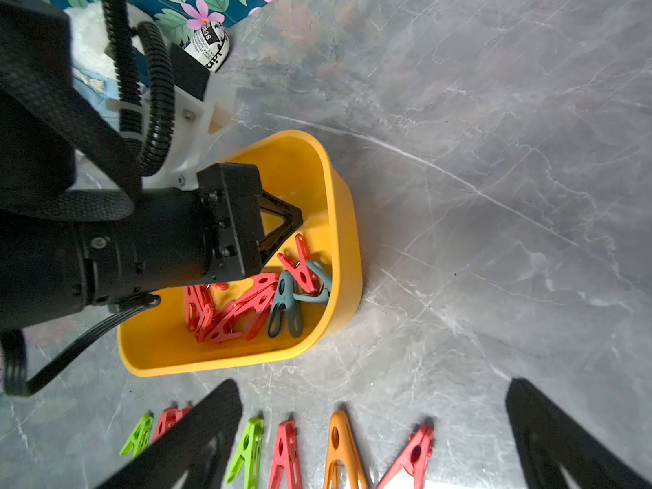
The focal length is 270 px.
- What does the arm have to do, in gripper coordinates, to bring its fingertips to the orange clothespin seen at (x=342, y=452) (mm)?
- left by 17 mm, down by 135 mm, forward by 53 mm
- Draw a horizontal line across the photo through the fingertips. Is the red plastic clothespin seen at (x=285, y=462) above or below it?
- below
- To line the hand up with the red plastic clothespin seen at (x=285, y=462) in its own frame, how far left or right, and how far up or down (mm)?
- left by 66 mm, down by 164 mm
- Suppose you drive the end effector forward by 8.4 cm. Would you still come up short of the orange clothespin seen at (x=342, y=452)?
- no
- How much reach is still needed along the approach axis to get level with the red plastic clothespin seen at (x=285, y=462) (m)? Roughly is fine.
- 0.06 m
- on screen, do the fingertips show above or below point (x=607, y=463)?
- above
